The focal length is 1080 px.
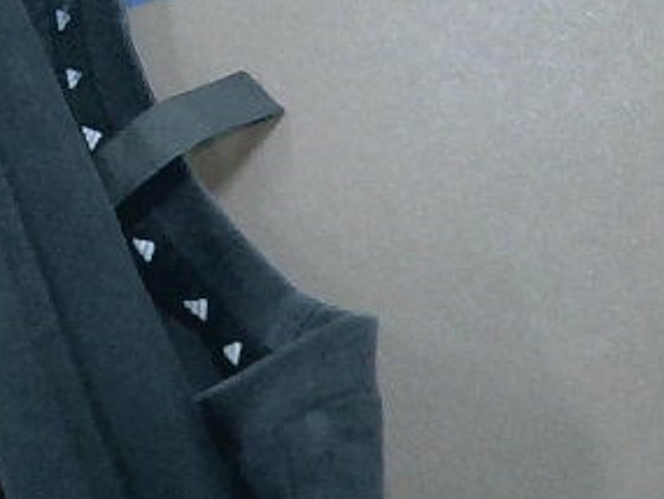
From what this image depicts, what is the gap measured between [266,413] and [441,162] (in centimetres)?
7.7

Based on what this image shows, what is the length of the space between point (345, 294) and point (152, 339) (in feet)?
0.149

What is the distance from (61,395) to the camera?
0.210 metres

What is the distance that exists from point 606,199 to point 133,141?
10.6 centimetres

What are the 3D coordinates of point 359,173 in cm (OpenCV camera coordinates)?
(0.6, -1.7, 25.2)

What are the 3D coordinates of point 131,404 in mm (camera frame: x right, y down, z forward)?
(-40, 31, 210)

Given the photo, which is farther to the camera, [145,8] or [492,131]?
[145,8]

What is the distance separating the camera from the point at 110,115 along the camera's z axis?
254 millimetres

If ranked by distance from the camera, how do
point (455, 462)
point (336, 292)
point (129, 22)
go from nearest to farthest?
point (455, 462) < point (336, 292) < point (129, 22)

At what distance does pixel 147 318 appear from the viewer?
22.0 cm

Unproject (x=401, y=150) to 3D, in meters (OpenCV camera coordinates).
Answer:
(0.016, -0.023, 0.253)

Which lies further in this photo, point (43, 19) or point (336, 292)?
point (43, 19)

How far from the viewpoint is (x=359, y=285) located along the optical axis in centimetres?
23.8

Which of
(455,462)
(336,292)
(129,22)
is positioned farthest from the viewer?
(129,22)

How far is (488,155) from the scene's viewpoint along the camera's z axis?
249 mm

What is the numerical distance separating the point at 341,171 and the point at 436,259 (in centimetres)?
3.2

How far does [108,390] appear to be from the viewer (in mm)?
212

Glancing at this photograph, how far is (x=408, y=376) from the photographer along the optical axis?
227 millimetres

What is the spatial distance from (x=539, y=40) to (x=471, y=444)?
10.0 cm

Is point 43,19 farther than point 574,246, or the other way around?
point 43,19

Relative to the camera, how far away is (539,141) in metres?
0.249

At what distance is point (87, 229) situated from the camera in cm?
23.1

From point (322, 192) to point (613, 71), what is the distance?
0.071 m
